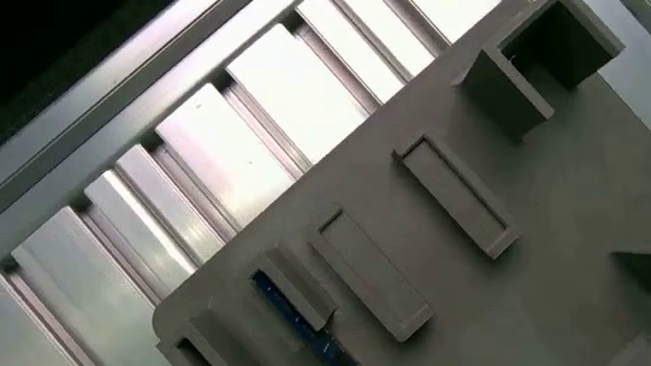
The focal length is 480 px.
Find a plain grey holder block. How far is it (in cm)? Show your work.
Pixel: (451, 183)
Edge pixels: (413, 143), (509, 245)
Size in pixels = √((509 - 413)² + (245 - 143)²) = 140 px
Actual size ≈ 5.4 cm
Depth = focal length × actual size / size in pixels = 480 × 5.4 / 140 = 18.5 cm
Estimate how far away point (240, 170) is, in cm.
20.0
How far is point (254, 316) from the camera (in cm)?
19.2
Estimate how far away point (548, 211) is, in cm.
19.5
